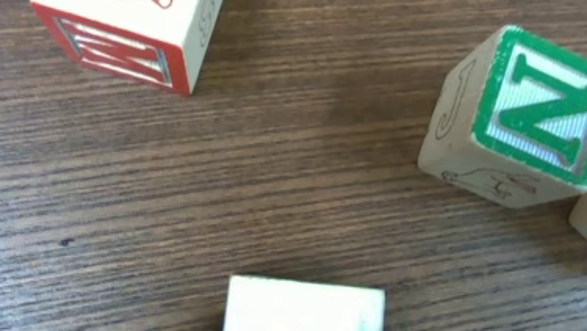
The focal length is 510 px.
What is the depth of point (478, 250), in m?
0.137
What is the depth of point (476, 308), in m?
0.134
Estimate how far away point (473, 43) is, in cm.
14.8
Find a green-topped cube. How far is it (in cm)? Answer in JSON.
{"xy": [522, 115], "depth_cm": 11.0}
